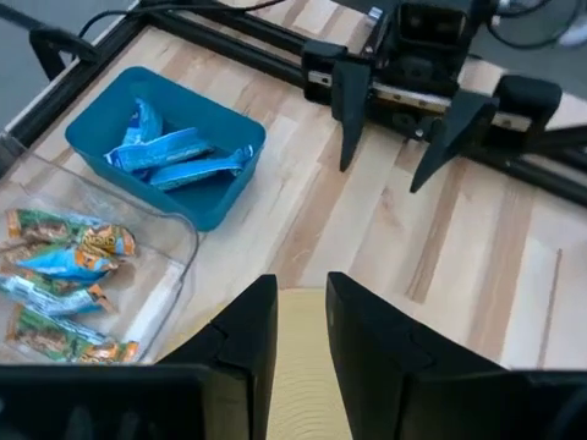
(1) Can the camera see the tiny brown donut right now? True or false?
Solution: false
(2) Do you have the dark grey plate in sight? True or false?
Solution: false
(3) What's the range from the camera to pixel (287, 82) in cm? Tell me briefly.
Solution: It's about 54.9 centimeters away.
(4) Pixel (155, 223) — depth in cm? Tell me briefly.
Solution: Estimated at 43.5 centimeters.
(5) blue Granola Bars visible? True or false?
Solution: true
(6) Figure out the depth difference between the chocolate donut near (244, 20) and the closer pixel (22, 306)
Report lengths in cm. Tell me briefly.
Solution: This image doesn't seem to have a chocolate donut in it.
